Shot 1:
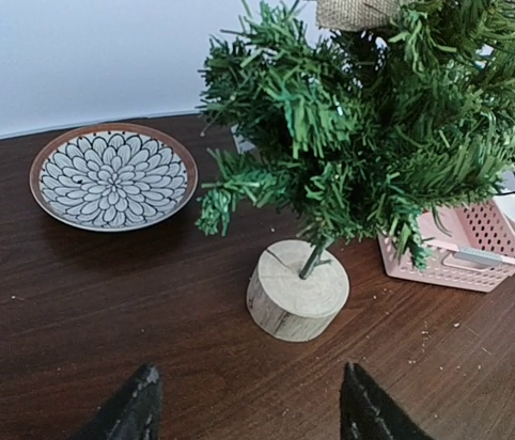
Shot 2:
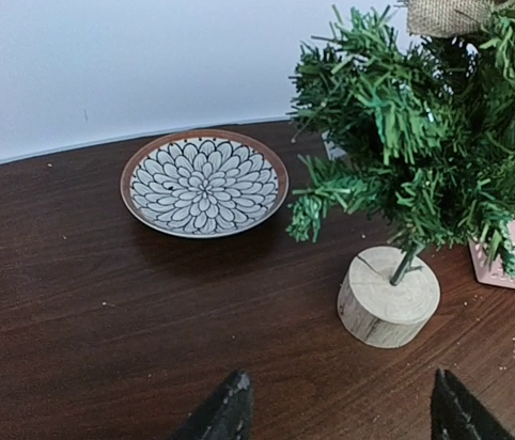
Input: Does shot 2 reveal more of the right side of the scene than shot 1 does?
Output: no
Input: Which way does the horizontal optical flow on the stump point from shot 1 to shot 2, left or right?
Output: right
